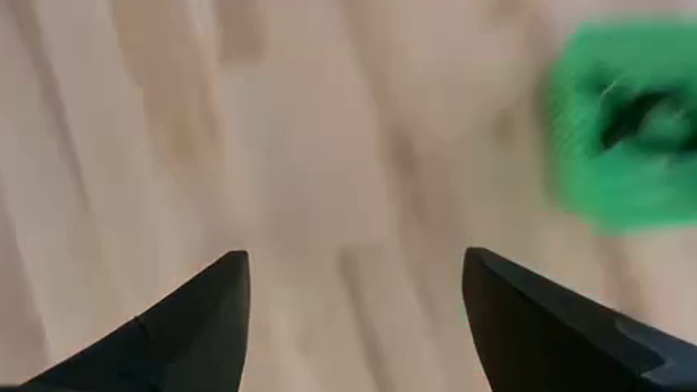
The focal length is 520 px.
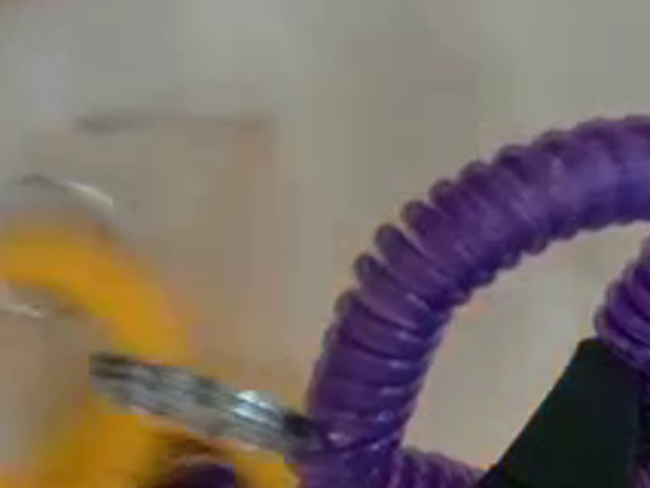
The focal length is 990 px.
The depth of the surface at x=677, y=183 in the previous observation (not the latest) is 34.5 cm.
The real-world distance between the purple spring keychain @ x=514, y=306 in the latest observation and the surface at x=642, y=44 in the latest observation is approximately 5.4 cm.
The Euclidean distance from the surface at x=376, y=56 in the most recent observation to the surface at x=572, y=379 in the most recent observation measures 10.1 cm.
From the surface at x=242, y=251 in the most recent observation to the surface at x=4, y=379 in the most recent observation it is 4.7 cm.
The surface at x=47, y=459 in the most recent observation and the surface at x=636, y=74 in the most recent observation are 12.3 cm apart.
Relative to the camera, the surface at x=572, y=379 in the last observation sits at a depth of 9.2 cm.
